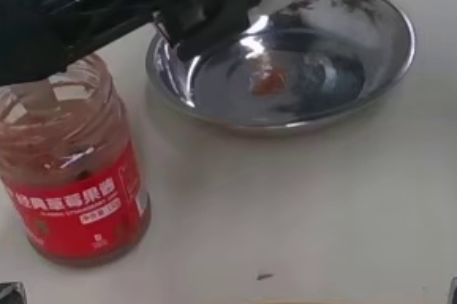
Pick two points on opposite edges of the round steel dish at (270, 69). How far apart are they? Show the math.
Real size: about 13.3 cm
Opposite edges: (174, 107), (405, 16)
Size in the image = sqrt((405 - 174)^2 + (107 - 16)^2) = 248 px
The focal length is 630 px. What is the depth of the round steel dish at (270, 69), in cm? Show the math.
Distance from the camera = focal length * real size / size in the image = 630 * 13.3 / 248 = 33.8 cm
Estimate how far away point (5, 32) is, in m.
0.190
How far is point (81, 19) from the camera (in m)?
0.192
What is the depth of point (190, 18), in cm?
19.6
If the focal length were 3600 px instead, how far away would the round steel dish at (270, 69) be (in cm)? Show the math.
Distance from the camera = focal length * real size / size in the image = 3600 * 13.3 / 248 = 193.1 cm
